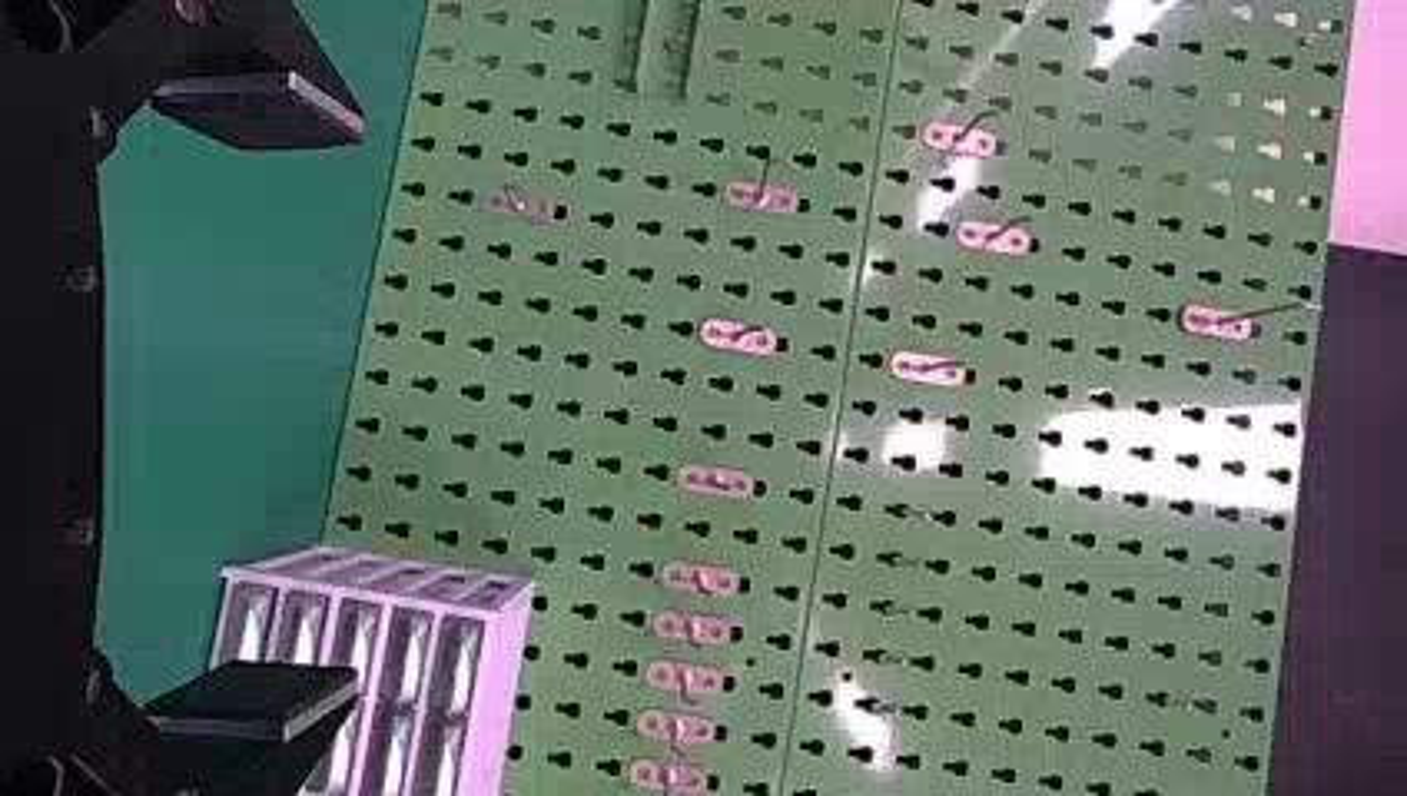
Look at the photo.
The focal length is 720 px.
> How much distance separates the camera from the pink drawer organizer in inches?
It's 22.3 inches away.
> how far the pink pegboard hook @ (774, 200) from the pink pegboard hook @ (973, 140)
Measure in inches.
Around 8.9 inches, point to point.
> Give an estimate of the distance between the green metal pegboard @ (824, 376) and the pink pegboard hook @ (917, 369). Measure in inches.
I get 3.9 inches.
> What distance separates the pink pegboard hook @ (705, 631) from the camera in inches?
Maybe 28.5 inches.
